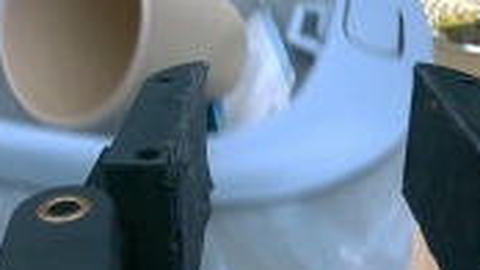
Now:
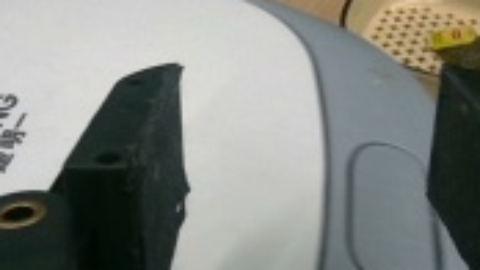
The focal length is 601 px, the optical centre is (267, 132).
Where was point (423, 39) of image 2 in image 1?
[432, 21]
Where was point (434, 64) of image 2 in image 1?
[441, 38]
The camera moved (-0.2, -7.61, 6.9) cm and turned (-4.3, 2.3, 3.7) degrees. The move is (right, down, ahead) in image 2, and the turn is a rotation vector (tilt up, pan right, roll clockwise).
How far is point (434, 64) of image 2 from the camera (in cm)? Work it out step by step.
Match in image 1: (441, 38)
Lens distortion: small
Without the rotation = (441, 38) rotated by (4.3, -2.3, -3.7) degrees = (410, -18)
Disparity in y = -18 - 64 = -82 px
Pixels from centre = -18 - 132 = -150 px
Depth = (focal length × move down - pixels from centre × move ahead) / disparity = (601 × (-7.61) - (-150) × 6.9) / (-82) = (-4573.61 - (-1035)) / (-82) = -3538.61 / (-82) = 43.2 cm
